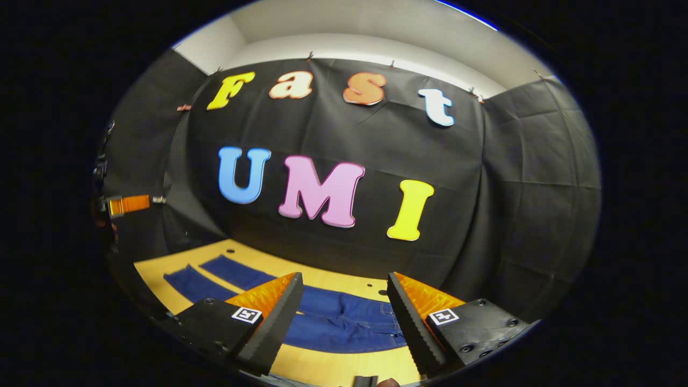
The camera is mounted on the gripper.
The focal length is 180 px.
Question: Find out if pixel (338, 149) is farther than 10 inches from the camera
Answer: yes

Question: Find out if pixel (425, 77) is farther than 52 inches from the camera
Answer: no

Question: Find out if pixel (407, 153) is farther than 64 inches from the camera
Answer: no

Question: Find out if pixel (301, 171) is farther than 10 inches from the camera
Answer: yes

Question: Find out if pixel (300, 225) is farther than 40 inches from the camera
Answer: no

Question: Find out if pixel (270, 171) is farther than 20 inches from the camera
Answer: yes

